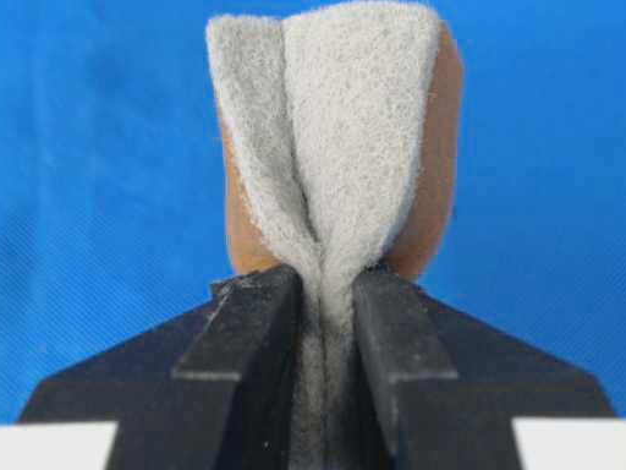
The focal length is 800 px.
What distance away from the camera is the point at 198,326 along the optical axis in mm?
103

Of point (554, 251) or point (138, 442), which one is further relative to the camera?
point (554, 251)

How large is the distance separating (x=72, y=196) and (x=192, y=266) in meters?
0.050

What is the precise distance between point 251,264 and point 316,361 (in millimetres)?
25

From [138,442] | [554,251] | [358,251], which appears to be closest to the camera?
[138,442]

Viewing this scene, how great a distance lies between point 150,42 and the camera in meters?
0.292

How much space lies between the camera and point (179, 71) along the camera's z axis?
0.288 m

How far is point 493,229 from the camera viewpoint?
260mm

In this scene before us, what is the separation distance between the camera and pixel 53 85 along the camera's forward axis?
0.290 m

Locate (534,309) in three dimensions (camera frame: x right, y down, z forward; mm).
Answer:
(70, 23, 249)

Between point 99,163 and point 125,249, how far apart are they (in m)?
0.034

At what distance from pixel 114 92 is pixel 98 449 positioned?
0.764ft

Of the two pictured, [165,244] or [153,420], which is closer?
[153,420]

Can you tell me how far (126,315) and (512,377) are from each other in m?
0.193

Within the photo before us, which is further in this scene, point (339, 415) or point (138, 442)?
point (339, 415)

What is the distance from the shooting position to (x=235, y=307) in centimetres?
11.4

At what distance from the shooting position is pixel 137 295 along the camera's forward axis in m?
0.259

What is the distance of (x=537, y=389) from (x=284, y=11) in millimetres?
241

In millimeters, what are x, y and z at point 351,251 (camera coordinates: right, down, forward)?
(7, 3, 143)

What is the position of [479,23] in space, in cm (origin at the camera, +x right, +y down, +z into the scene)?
(6.2, -7.8, 29.3)

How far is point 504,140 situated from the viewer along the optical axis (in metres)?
0.274

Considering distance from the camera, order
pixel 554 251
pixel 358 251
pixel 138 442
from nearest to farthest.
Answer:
pixel 138 442 → pixel 358 251 → pixel 554 251

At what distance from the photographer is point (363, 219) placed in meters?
0.146
